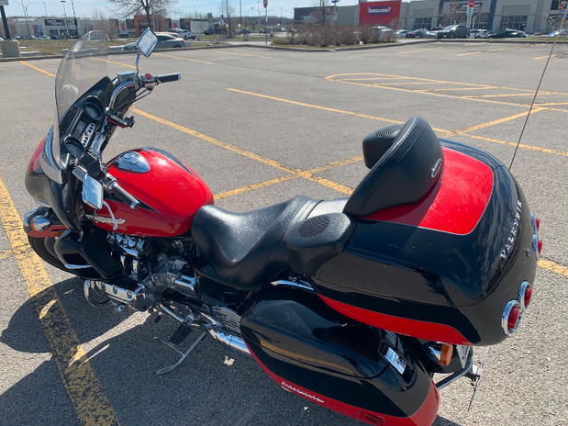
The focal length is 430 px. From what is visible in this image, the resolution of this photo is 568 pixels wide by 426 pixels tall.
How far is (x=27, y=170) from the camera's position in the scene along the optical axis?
2.44 m

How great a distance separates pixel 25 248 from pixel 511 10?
6520 centimetres

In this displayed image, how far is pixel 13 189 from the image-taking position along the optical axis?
4.72 metres

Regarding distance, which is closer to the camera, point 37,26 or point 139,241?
point 139,241

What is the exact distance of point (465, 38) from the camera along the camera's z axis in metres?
39.4

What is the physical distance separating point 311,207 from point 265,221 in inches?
11.6

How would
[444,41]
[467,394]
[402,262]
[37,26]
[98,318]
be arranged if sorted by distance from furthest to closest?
[37,26], [444,41], [98,318], [467,394], [402,262]

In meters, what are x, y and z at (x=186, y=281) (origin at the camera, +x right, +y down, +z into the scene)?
(-0.52, 0.36, 2.28)

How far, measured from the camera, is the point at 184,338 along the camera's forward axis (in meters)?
2.42

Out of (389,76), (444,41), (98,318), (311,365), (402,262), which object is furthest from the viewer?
(444,41)

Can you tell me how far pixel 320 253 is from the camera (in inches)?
62.0

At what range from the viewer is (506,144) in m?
5.98

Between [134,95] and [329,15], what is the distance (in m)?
61.2

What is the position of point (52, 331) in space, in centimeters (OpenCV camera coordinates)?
(-146, 75, 271)

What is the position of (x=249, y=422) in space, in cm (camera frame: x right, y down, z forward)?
(-17, 103, 210)

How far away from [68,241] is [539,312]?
2.84 meters

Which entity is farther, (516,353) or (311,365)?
(516,353)

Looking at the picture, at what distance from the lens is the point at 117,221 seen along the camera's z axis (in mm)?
2160

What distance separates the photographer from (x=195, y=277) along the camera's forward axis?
89.8 inches

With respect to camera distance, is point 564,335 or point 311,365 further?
point 564,335

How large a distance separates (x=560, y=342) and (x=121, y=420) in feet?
8.00

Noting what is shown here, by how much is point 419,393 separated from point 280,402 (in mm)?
834

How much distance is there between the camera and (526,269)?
1.63 m
